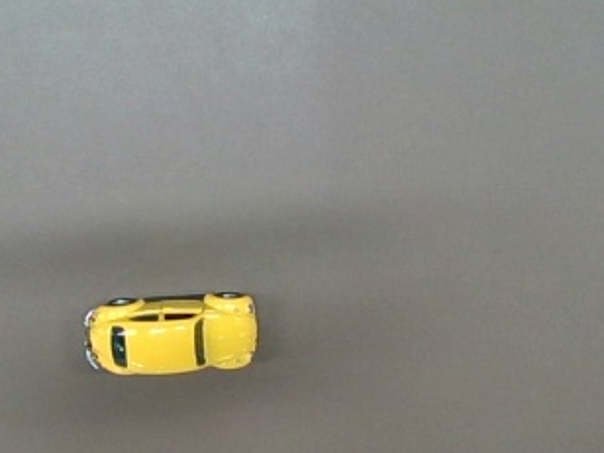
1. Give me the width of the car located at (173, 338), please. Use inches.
My estimate is 1.8 in.
